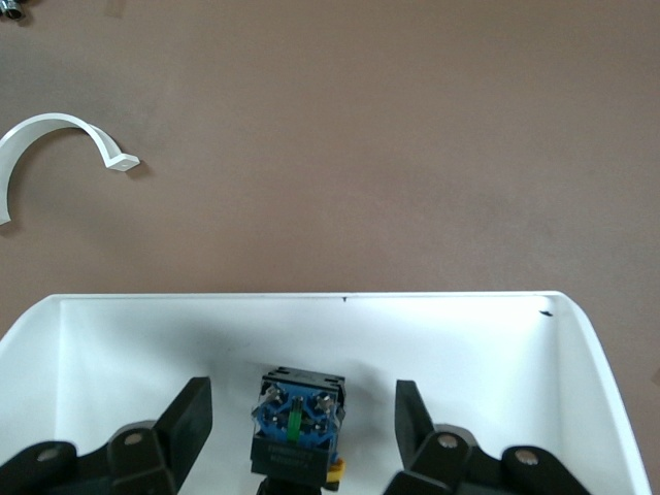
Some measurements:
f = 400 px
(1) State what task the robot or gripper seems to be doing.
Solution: It seems to be picking up a small part from a white bin or placing one into it.
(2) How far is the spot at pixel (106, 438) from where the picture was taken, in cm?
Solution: roughly 21.7 cm
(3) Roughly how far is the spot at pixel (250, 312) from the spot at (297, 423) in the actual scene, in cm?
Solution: roughly 5.8 cm
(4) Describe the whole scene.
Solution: A white bin sits on a plain brown surface, with two black gripper fingers reaching in from the bottom of the view. Between the fingers is a small black and blue part with a green piece and a bit of yellow. A curved white strip lies to the left of the bin, and part of a shiny metal object shows in the top left corner.
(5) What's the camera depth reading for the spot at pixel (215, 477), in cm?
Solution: roughly 20.8 cm
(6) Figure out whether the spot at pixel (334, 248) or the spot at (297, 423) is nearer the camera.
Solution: the spot at (297, 423)
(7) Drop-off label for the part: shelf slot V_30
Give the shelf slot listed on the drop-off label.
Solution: The part should go to shelf slot V_30.
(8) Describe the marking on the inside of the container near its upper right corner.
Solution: A small dark mark
